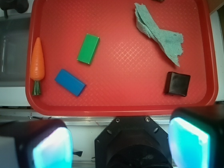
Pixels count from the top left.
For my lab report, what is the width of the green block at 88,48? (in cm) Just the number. 3.0
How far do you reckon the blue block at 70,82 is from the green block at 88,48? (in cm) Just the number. 8.0
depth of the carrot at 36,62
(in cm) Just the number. 26.9
